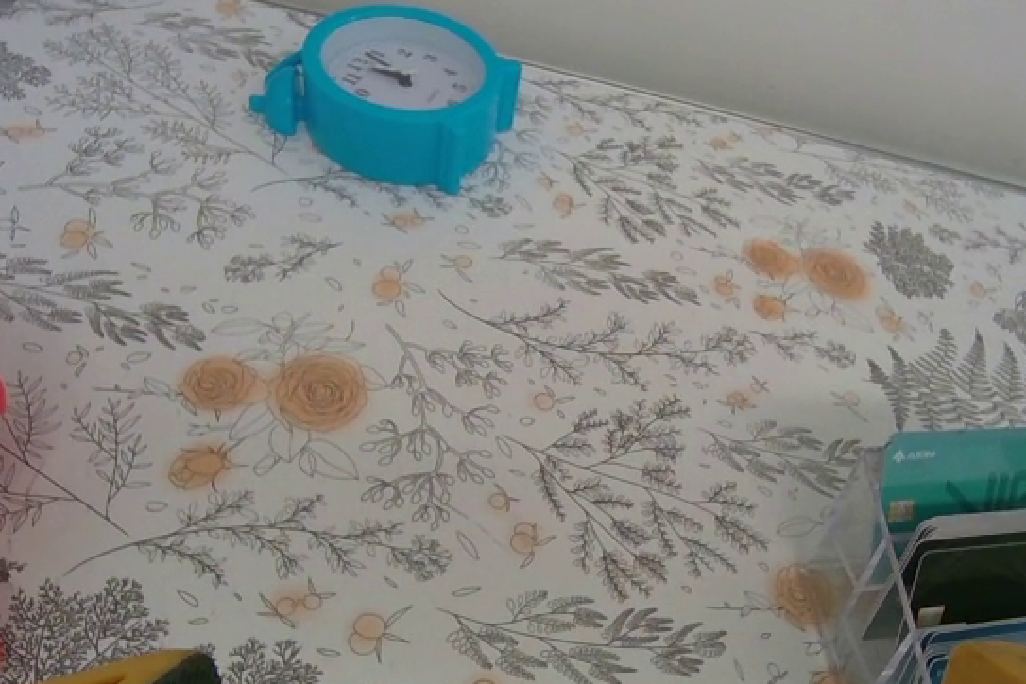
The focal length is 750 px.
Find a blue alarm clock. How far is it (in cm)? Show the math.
Location: (401, 93)
Edges: (305, 44), (493, 143)
Size in pixels = sqrt((493 - 305)^2 + (143 - 44)^2) = 212 px
True size ≈ 10.7 cm
Depth = focal length * true size / size in pixels = 750 * 10.7 / 212 = 37.9 cm
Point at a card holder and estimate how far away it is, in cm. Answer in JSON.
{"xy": [855, 565], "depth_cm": 28.4}
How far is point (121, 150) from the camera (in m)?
0.370
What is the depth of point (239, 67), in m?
0.423
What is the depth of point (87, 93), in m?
0.387
